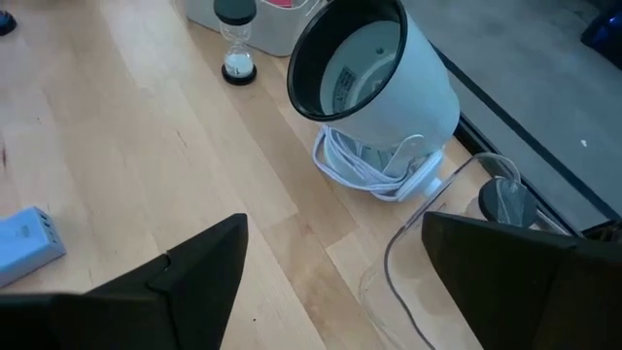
Assuming the lens faces north, is the dark round cap at pixel (506, 200) west or east of the pale-blue block at pixel (31, 244)? east
If a zoomed-in crop is centered on the pale-blue block at pixel (31, 244) and I want it on the dark round cap at pixel (506, 200) instead, which way do I slide the crop, left or right? right
